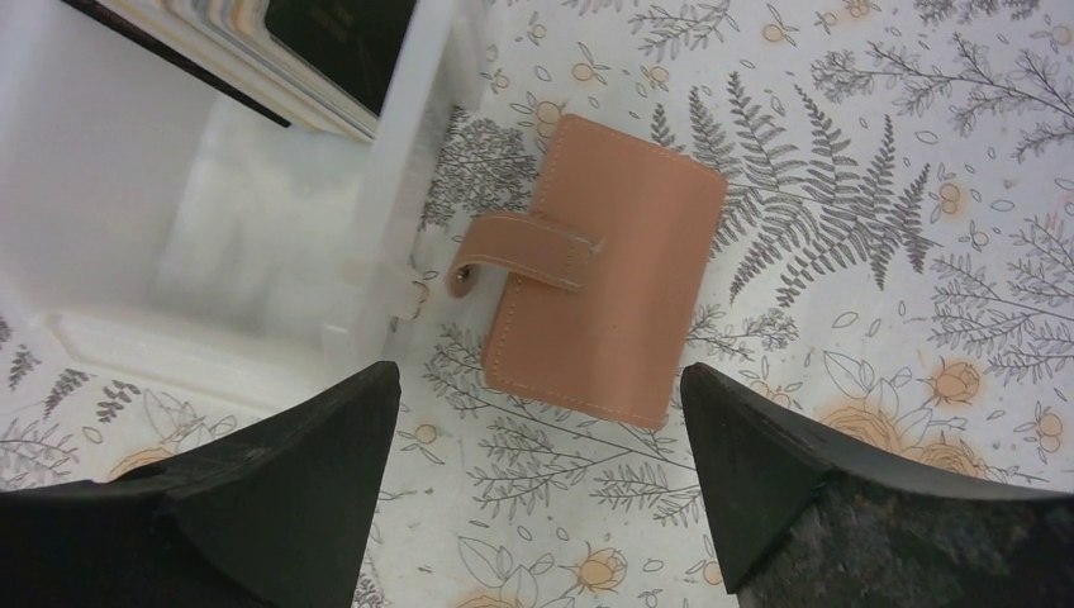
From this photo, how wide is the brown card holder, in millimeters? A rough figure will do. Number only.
91
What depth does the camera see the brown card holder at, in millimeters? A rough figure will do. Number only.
199
